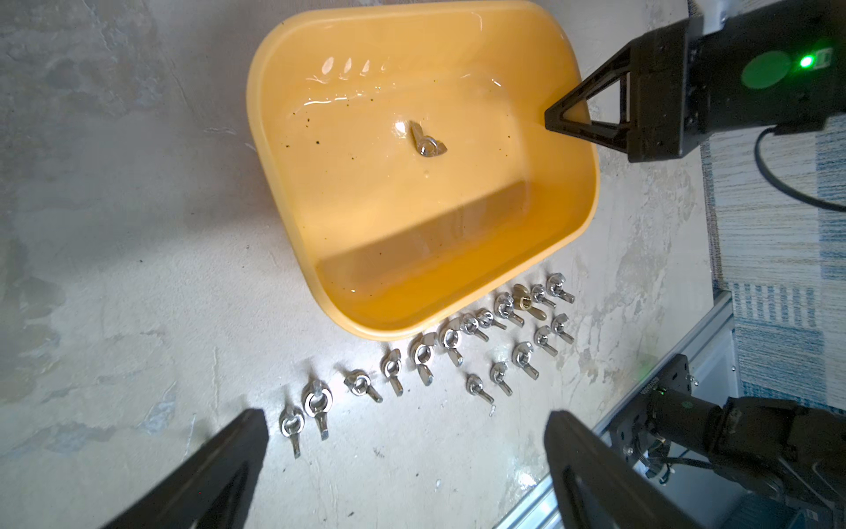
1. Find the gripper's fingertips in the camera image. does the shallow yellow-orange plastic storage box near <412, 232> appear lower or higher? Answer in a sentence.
The shallow yellow-orange plastic storage box near <412, 232> is higher in the camera image.
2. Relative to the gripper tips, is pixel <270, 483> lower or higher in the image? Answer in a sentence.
Pixel <270, 483> is lower in the image.
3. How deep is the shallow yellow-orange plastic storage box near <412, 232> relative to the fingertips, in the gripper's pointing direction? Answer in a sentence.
Only counting the approach direction, the shallow yellow-orange plastic storage box near <412, 232> is forward of the fingertip plane by 6.3 in.
